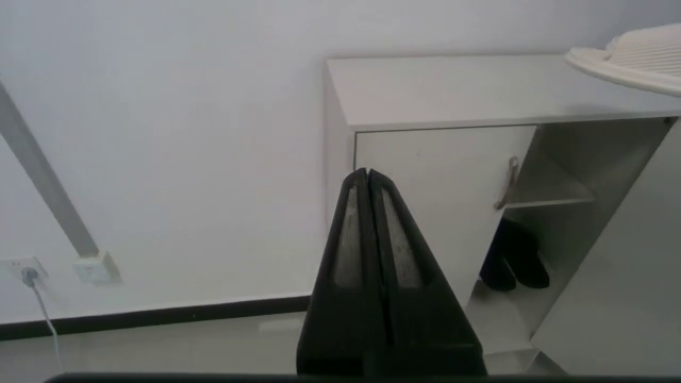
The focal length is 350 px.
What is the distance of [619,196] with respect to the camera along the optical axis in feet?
1.899

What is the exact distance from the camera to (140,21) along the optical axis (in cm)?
51.7

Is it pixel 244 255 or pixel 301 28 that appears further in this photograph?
pixel 244 255

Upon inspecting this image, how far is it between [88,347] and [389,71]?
3.290ft

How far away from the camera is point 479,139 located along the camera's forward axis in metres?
0.436

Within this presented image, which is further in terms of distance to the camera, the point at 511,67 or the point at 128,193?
the point at 128,193

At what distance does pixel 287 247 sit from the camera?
852 millimetres

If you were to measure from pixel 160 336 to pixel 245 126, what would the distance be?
65.3cm

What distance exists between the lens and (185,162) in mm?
670

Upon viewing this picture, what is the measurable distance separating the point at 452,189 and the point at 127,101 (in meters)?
0.550

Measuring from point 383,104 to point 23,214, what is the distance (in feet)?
2.445

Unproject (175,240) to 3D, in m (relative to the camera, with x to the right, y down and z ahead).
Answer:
(-0.372, 0.099, 0.788)

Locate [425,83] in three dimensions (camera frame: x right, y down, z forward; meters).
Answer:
(0.127, -0.166, 0.504)

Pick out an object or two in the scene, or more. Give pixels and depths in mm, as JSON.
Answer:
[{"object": "shelf", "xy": [547, 197], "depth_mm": 611}, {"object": "door", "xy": [628, 298], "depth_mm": 602}, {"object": "cabinet", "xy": [447, 92], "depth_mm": 481}]

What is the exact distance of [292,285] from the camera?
0.950 meters

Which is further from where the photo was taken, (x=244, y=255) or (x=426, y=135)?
(x=244, y=255)

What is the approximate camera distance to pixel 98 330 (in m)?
0.920

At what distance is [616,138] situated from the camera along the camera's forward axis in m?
0.578
